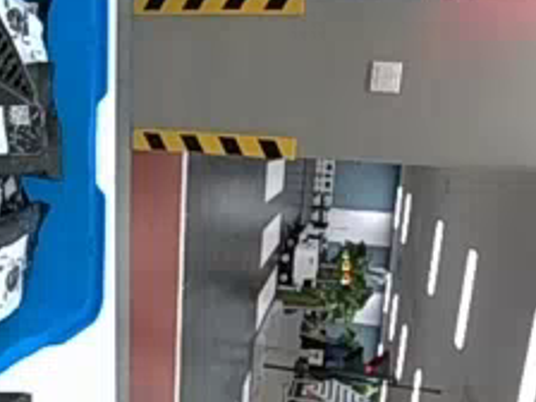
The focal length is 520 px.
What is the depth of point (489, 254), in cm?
577.5
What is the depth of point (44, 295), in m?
0.467
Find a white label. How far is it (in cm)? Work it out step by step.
Location: (10, 257)
Edges: (1, 319), (12, 243)
Span in the image = sqrt((12 - 1)^2 + (319 - 243)^2) = 77 px
Actual span ≈ 5.5 cm
Distance = focal length * actual span / span in the image = 520 * 5.5 / 77 = 37.1 cm
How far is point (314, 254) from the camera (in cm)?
950.3
